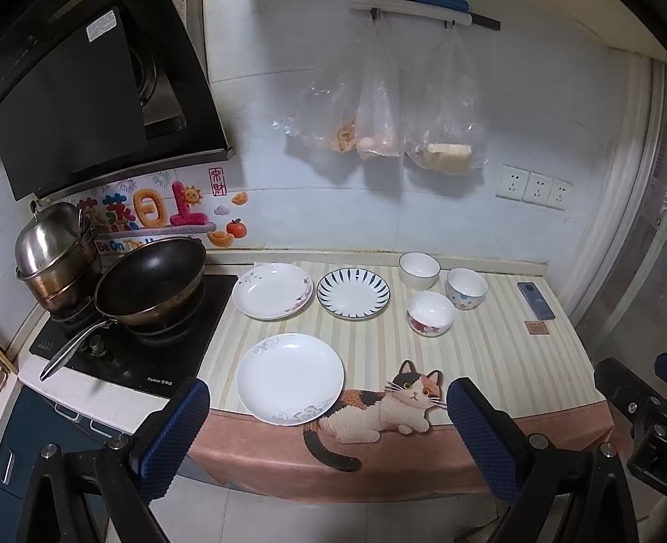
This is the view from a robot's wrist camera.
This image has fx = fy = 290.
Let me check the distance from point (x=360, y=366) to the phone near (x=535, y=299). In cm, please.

58.1 cm

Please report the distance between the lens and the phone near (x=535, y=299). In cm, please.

71.6 cm

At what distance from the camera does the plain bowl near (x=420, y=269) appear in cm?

75.9 cm

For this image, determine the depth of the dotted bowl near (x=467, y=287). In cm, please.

71.1 cm

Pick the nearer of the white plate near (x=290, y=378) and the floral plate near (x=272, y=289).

the white plate

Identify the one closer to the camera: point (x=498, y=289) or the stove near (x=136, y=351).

the stove near (x=136, y=351)

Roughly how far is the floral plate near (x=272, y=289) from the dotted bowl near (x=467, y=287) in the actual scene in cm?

51.7 cm

